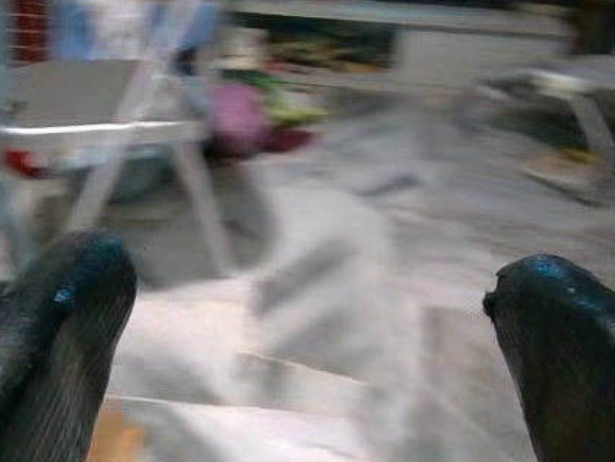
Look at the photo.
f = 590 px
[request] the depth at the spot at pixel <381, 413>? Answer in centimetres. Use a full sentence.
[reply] The z-distance from the camera to the spot at pixel <381, 413> is 102.9 cm.
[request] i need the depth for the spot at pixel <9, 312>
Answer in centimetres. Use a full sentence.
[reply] The camera's distance to the spot at pixel <9, 312> comes out to 6.6 cm.
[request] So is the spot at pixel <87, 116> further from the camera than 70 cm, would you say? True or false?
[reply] true
